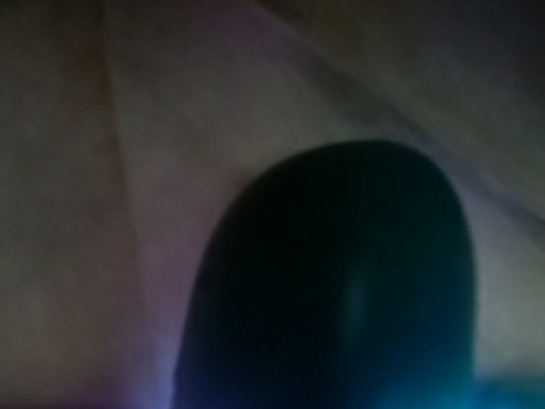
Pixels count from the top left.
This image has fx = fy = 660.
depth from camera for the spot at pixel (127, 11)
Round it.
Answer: Maybe 7 cm.
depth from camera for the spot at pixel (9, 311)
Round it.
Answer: Maybe 6 cm.
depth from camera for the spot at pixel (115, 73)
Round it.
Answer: Maybe 7 cm.
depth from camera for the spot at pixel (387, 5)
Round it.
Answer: Maybe 7 cm.
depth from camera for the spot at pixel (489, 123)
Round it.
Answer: Maybe 7 cm.
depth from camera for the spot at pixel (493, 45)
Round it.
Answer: Maybe 7 cm.
